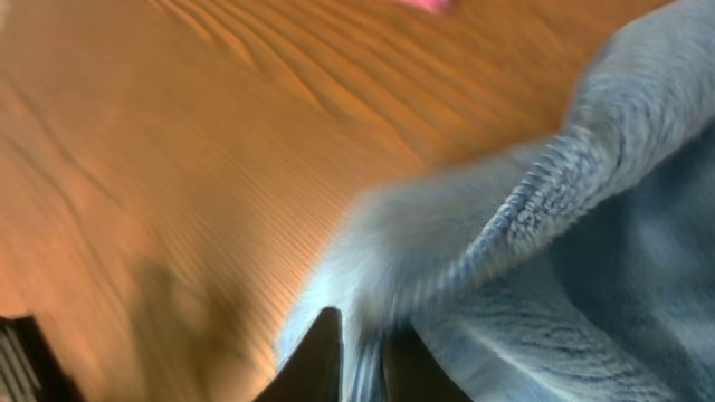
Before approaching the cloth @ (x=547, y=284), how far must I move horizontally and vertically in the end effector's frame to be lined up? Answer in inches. 3.8 right and 1.6 down
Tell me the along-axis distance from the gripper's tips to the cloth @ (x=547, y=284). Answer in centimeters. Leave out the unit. 7.4
